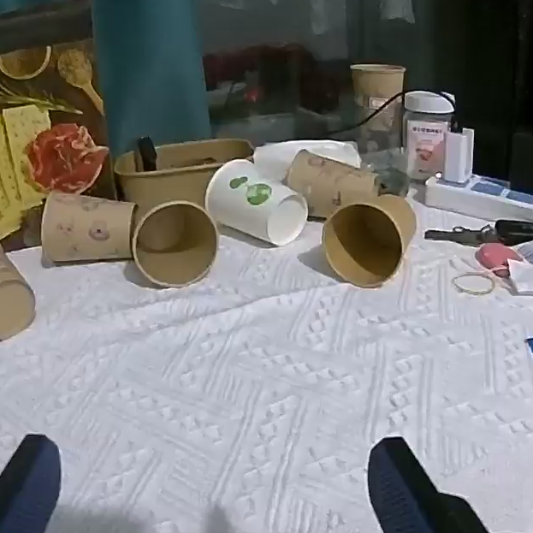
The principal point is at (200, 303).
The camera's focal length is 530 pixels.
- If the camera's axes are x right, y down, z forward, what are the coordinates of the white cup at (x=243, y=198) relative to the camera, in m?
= [0.031, -0.099, 0.492]
